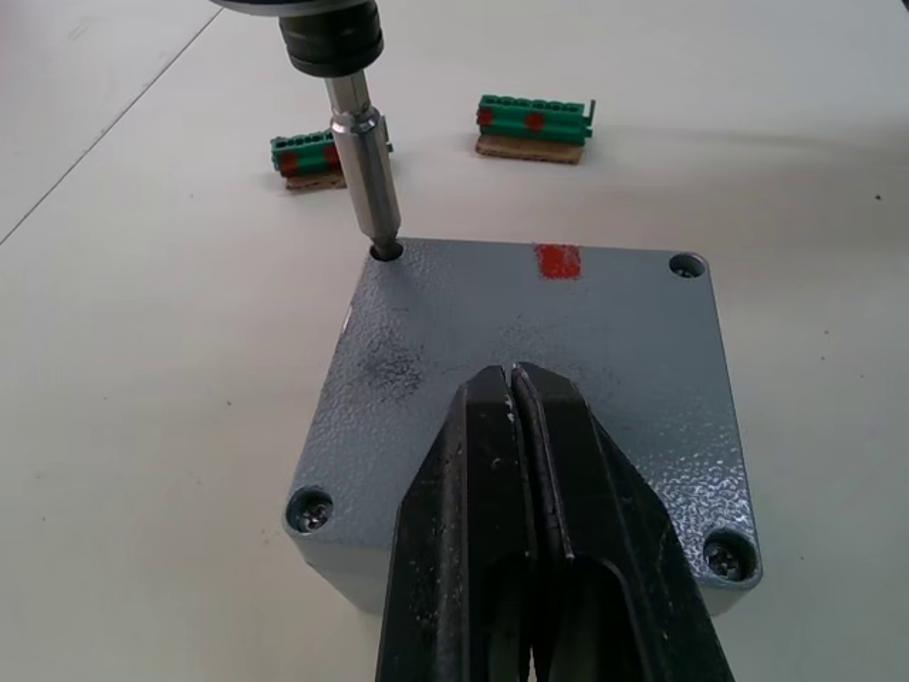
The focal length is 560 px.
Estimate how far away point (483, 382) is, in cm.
9.4
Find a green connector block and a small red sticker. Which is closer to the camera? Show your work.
Green connector block: pixel (509, 117), depth ≈ 23.3 cm
Small red sticker: pixel (557, 259), depth ≈ 12.7 cm
Comparison: 12.7 < 23.3
Answer: small red sticker
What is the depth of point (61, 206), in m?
0.24
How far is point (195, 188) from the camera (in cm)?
24.2
